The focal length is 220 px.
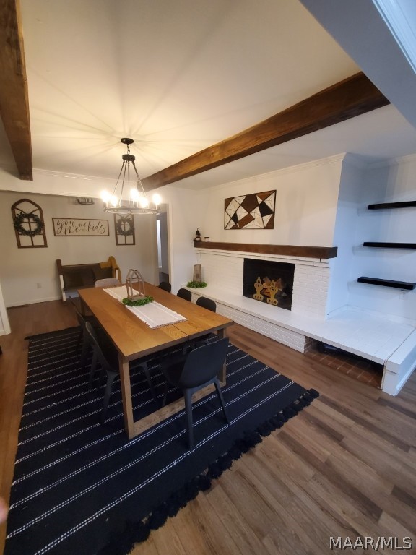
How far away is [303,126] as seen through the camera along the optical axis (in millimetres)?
1508

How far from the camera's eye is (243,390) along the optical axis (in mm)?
2107

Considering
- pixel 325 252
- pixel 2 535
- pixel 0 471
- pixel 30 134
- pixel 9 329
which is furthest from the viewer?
pixel 9 329

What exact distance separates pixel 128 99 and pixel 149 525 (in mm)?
2471

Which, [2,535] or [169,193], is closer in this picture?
[2,535]

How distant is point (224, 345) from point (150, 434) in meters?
0.89

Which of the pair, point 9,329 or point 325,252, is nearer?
point 325,252

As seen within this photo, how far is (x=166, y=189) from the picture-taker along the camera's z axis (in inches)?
156

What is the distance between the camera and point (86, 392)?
2.08 metres

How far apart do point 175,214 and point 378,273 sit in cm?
329

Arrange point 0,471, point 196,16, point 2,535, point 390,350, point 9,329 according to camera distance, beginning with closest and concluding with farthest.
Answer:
point 196,16
point 2,535
point 0,471
point 390,350
point 9,329

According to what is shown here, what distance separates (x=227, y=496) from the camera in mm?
1279

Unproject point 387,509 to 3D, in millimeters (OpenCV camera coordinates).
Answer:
(990, 1276, 1228)

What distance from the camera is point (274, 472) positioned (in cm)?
141

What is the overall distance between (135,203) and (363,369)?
2.99 metres

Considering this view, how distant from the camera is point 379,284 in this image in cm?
282

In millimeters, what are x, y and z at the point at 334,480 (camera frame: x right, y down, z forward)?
(772, 1246, 1364)

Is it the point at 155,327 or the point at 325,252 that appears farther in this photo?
the point at 325,252

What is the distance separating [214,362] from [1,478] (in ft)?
4.79

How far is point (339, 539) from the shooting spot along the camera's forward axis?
1110 millimetres

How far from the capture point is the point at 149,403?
76.4 inches

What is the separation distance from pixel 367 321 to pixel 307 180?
1.92 metres

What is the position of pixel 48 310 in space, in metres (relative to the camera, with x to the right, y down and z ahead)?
(-2.95, 0.61, 4.11)
